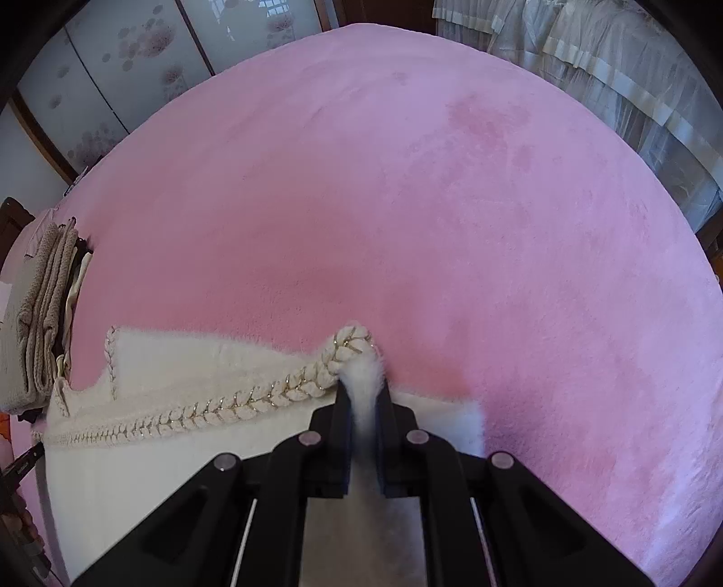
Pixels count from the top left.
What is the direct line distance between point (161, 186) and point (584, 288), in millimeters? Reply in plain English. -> Just about 464 millimetres.
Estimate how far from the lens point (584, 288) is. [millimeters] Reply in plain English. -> The depth is 124 millimetres.
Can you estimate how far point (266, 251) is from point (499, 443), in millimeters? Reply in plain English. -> About 177 millimetres.
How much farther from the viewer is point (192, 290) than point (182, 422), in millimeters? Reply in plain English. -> I'd say 62 millimetres.
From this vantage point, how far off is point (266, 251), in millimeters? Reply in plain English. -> The depth is 175 millimetres.
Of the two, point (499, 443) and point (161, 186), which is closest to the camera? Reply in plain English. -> Point (499, 443) is nearer the lens.
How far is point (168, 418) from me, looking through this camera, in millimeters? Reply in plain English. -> It's about 118 millimetres away.
